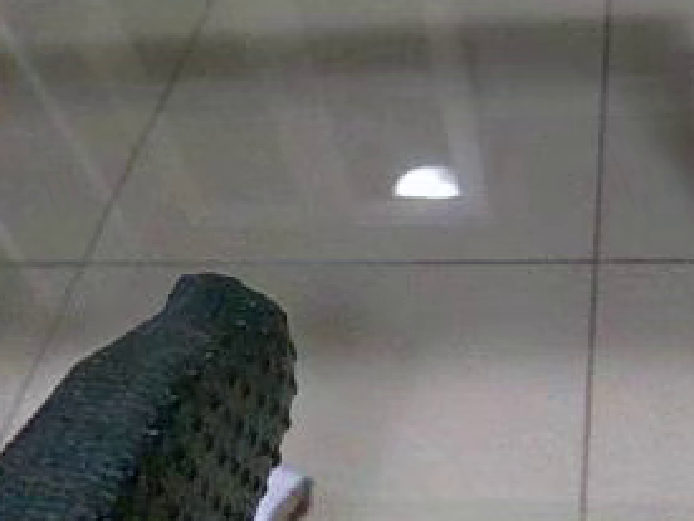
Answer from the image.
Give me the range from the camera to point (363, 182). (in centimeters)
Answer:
I'd estimate 108 cm.
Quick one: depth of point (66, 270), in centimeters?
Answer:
Its depth is about 111 cm.
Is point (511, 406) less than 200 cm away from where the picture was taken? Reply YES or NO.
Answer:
YES
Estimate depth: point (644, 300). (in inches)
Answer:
The depth is 35 in.
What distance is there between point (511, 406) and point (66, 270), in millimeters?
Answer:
Looks like 504 mm.
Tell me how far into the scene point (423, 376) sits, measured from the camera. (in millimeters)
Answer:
Its depth is about 904 mm.
